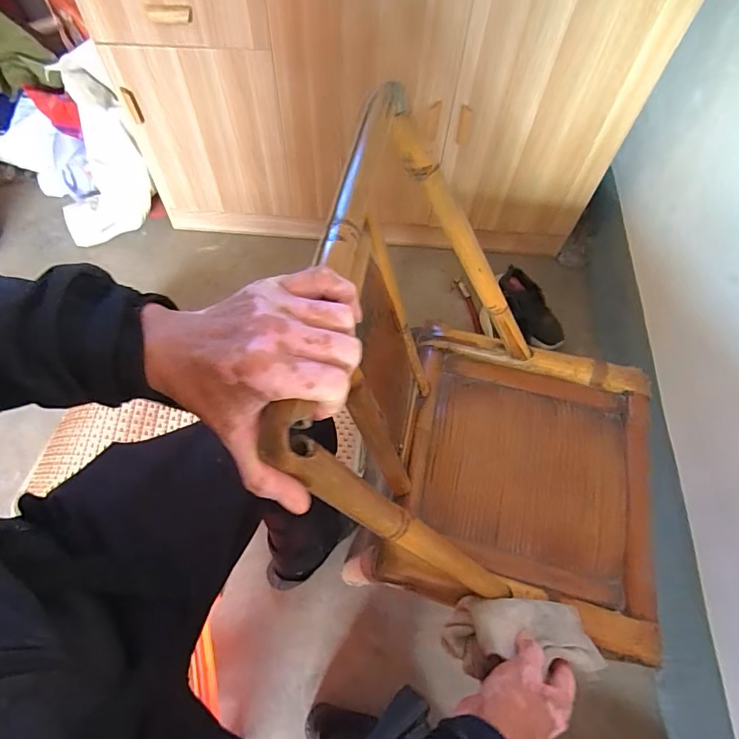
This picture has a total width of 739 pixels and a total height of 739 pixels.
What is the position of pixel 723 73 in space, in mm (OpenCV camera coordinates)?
(663, -562, 956)

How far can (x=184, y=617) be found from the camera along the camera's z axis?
48.7cm

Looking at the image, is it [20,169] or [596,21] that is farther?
[20,169]

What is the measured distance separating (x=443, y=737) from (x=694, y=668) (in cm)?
74.7

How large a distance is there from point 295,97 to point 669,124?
828mm

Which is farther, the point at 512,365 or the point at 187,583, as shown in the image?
the point at 512,365

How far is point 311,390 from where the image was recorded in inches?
11.06

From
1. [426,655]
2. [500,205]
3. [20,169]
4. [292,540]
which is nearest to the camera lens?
[292,540]

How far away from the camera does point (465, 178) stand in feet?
4.031

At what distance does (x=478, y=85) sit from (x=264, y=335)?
38.92 inches

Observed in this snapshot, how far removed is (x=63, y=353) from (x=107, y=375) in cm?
3.2

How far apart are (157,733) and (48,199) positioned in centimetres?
172.8

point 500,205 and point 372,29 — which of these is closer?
point 372,29

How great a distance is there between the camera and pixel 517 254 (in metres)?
1.470

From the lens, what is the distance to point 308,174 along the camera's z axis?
128.5 centimetres

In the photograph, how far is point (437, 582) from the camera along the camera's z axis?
2.001 ft

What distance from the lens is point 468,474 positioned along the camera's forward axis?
2.285ft

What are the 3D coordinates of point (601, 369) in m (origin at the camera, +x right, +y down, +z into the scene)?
(0.354, 0.000, 0.768)

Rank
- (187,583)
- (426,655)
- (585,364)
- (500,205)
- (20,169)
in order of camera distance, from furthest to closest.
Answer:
1. (20,169)
2. (500,205)
3. (426,655)
4. (585,364)
5. (187,583)

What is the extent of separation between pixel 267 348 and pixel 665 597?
102.7 centimetres

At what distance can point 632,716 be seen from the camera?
933mm

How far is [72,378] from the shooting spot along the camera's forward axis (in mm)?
298

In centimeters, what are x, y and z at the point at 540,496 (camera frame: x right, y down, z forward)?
(23.5, 17.8, 68.7)
